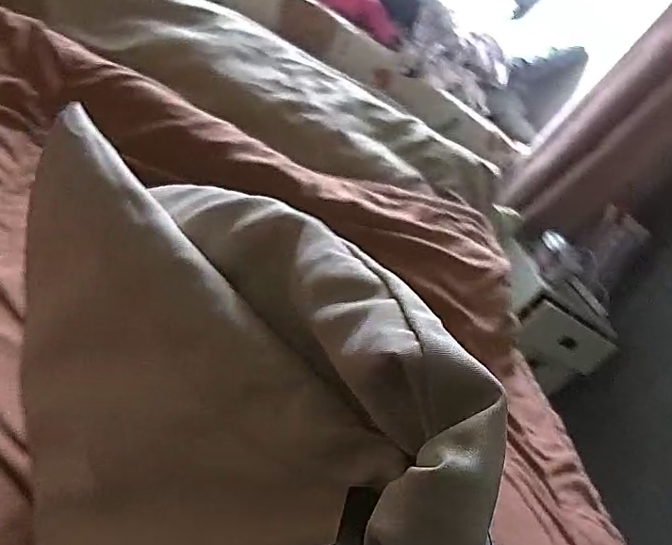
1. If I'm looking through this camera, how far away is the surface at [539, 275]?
~160.9 cm
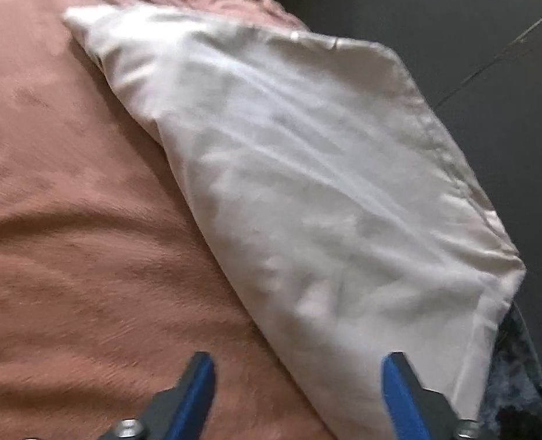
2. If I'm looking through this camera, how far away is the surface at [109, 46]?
~21.0 cm
